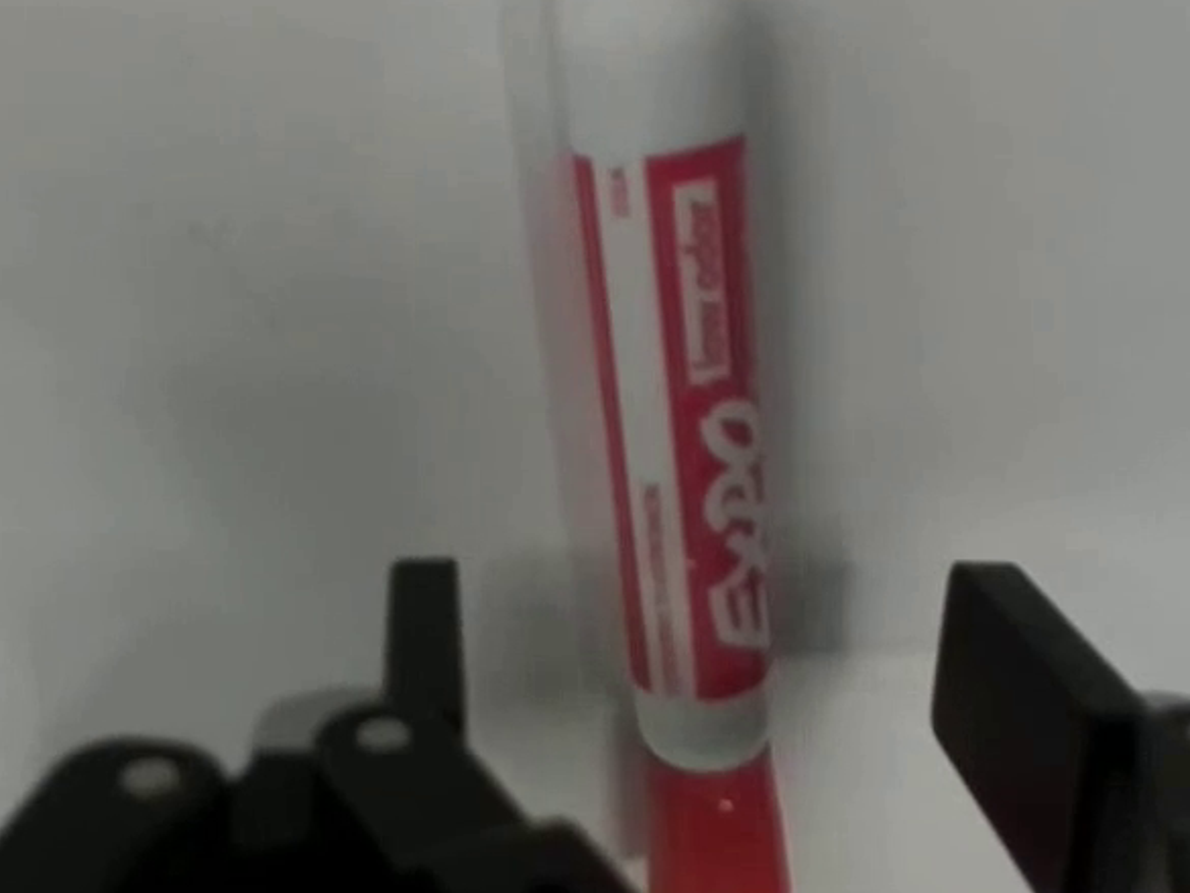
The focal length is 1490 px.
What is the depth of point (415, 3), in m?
0.169
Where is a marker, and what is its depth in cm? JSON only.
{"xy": [653, 33], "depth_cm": 16.1}
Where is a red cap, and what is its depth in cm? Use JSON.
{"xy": [717, 887], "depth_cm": 19.6}
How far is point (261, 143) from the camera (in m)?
0.173
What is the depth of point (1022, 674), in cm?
14.5
